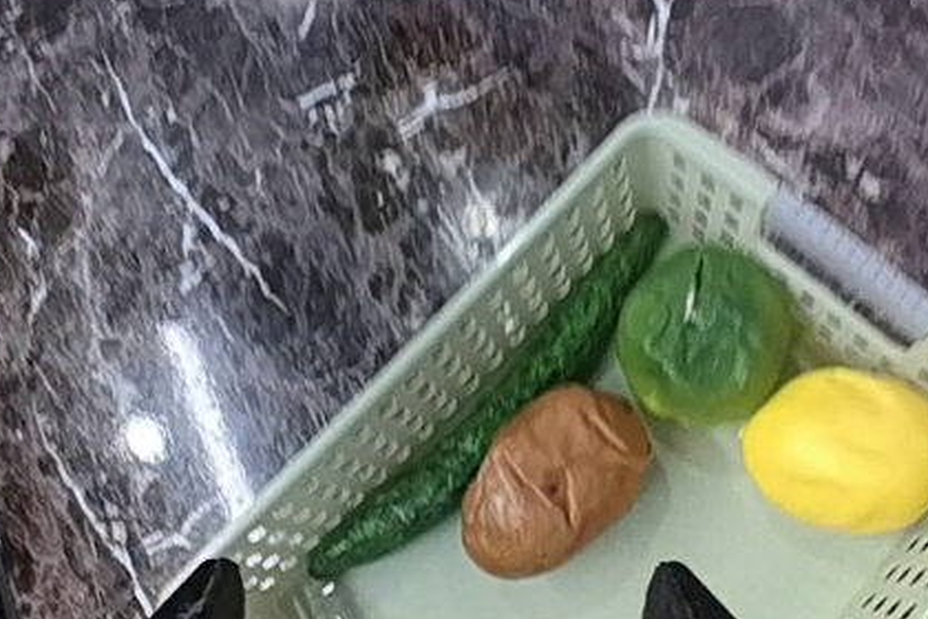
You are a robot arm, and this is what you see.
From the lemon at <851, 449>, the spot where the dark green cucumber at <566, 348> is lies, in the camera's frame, 9.5 cm to the left, 2.8 cm up and 8.1 cm forward.
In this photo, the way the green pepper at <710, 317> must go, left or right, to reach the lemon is right.
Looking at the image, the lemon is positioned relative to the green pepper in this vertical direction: down.
